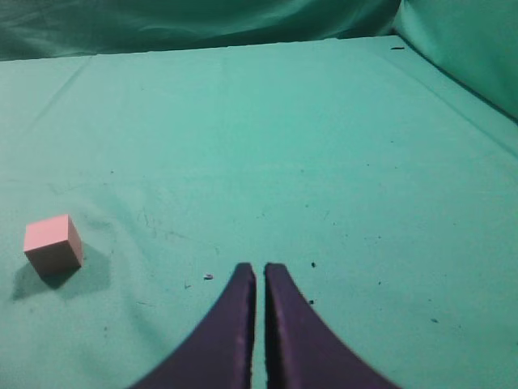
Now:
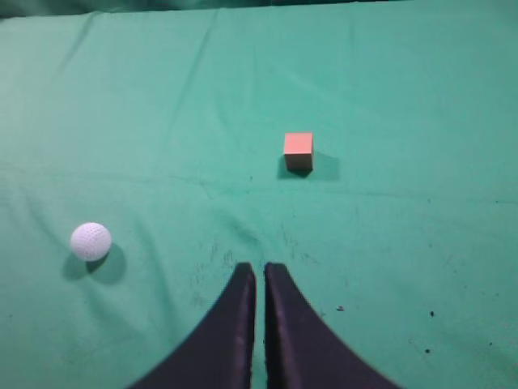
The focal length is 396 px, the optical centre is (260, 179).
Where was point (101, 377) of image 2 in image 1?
out of view
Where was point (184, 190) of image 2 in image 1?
[23, 191]
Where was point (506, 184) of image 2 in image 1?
[373, 154]
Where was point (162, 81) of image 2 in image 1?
[18, 106]
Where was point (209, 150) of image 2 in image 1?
[63, 155]
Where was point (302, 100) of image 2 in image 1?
[174, 110]
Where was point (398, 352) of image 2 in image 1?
hidden
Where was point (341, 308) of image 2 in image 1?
[209, 276]
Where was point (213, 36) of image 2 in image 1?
[84, 73]
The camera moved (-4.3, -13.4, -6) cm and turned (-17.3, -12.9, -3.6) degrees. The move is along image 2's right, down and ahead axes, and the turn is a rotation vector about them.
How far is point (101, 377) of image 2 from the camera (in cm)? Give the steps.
Same point in image 1: out of view, so can't triangulate
Estimated depth ≈ 35.5 cm
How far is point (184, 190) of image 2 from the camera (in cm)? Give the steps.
Same point in image 1: (23, 191)
Lens distortion: small
Corrected for the turn = (23, 191) rotated by (17.3, 12.9, 3.6) degrees = (128, 62)
Disparity in y = 62 - 190 = -128 px
Pixels from centre = 62 - 179 = -117 px
Depth = (focal length × move down - pixels from centre × move ahead) / disparity = (396 × (-13.4) - (-117) × (-6)) / (-128) = (-5306.4 - 702) / (-128) = -6008.4 / (-128) = 46.9 cm
